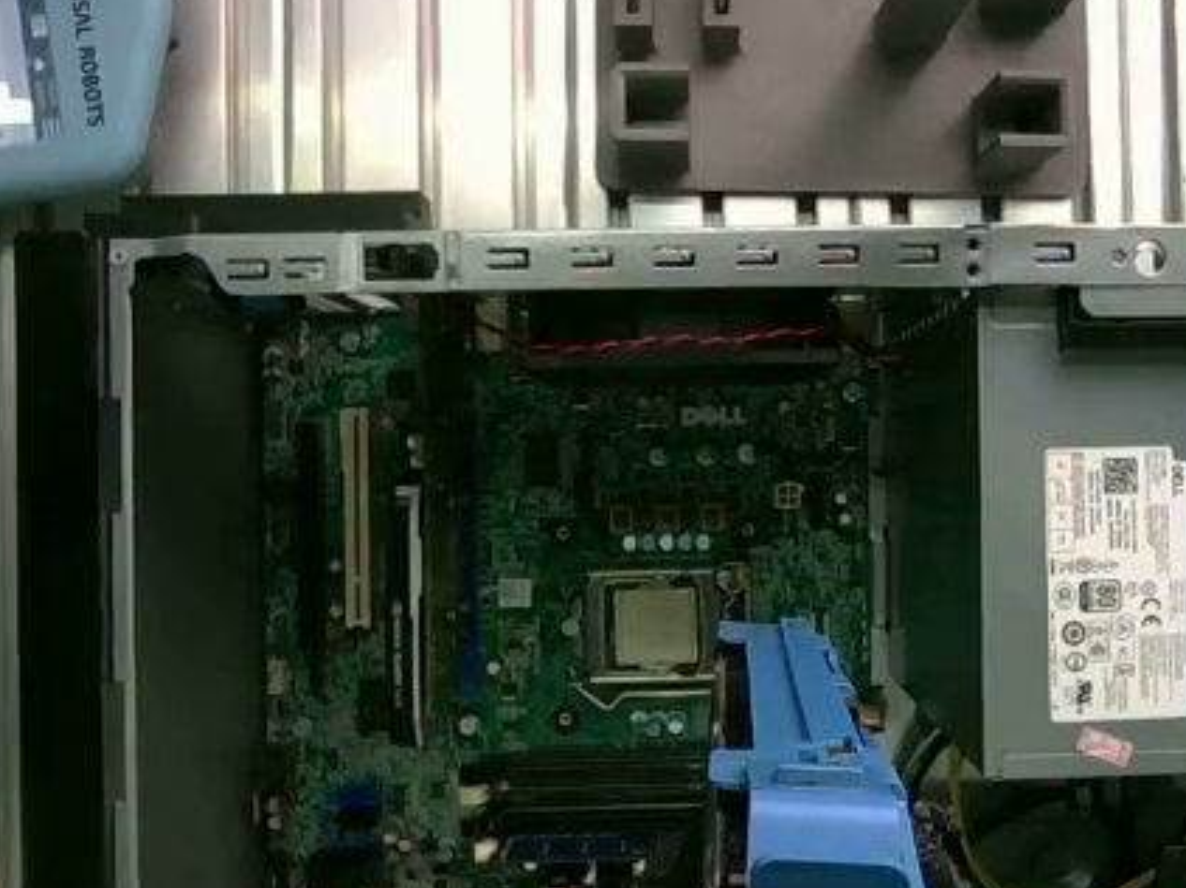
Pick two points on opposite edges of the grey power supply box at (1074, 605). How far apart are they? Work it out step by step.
Physical size ≈ 12.6 cm
Opposite edges: (1066, 331), (1080, 775)
Size in the image = √((1080 - 1066)² + (775 - 331)²) = 444 px
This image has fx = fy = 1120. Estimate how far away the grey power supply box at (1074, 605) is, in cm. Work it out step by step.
Depth = focal length · physical size / size in the image = 1120 · 12.6 / 444 = 31.8 cm
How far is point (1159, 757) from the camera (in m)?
0.316
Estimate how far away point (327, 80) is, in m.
0.461
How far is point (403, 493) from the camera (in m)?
0.386
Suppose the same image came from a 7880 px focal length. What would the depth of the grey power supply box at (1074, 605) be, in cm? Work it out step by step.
Depth = focal length · physical size / size in the image = 7880 · 12.6 / 444 = 223.6 cm
